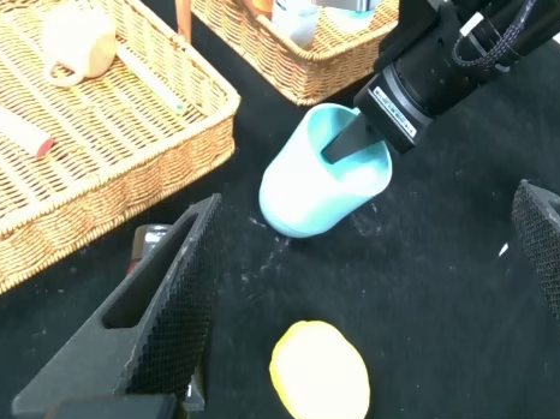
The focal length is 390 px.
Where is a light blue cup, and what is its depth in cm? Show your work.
Location: (315, 190)
Edges: (289, 139), (350, 212)
Size in the image = √((350 - 289)² + (212 - 139)²) = 95 px
Actual size ≈ 7.0 cm
Distance = focal length × actual size / size in the image = 390 × 7.0 / 95 = 28.7 cm
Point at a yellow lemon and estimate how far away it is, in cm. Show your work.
Location: (317, 370)
Edges: (270, 373), (367, 373)
Size in the image = 367 - 270 = 97 px
Actual size ≈ 6.6 cm
Distance = focal length × actual size / size in the image = 390 × 6.6 / 97 = 26.5 cm
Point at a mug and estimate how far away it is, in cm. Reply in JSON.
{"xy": [79, 30], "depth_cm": 35.0}
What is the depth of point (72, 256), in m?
0.304
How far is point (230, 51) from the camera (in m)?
0.471
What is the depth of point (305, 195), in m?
0.284
